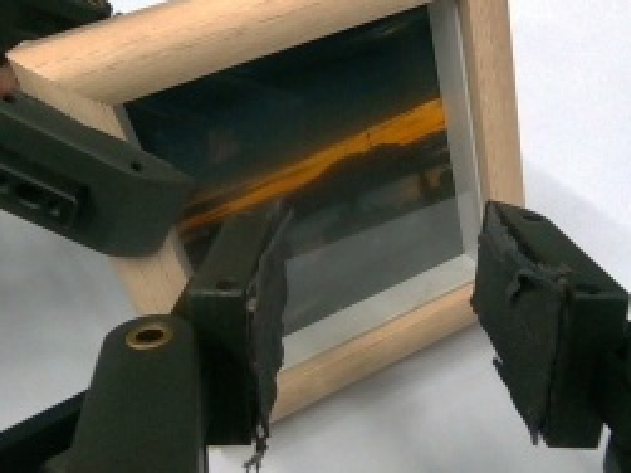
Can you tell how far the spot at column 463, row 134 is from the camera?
15.7 cm
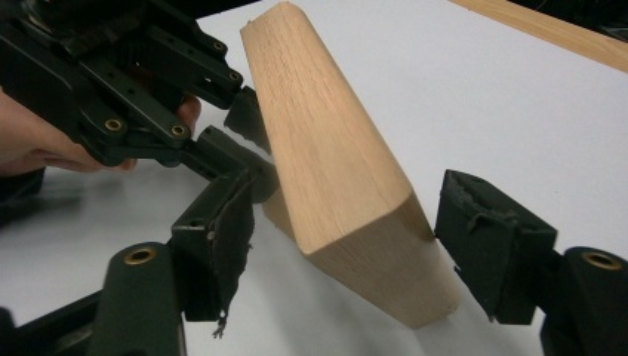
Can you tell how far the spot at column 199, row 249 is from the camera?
6.9 cm
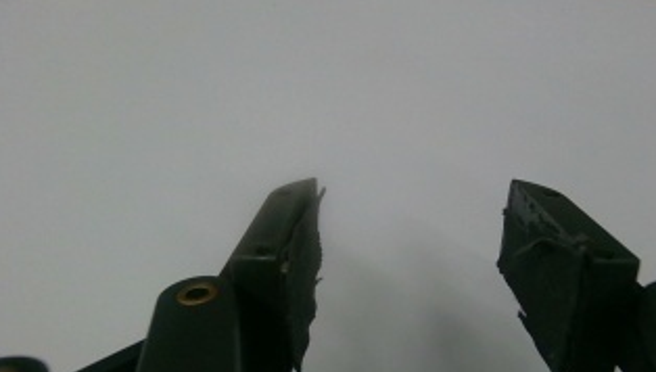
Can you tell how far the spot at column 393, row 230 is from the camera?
18.4 cm
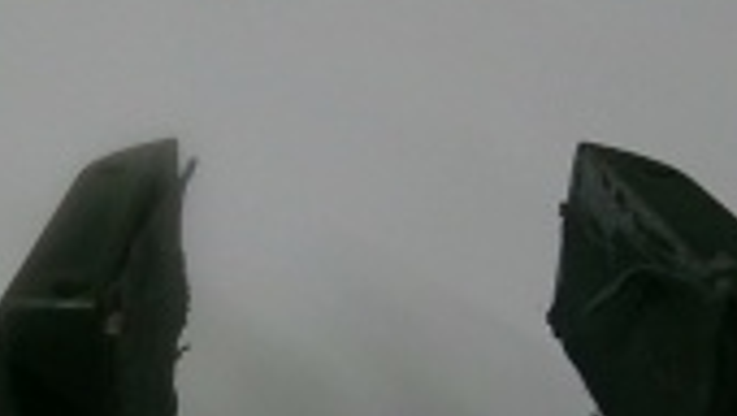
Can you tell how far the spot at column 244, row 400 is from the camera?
17.3 cm
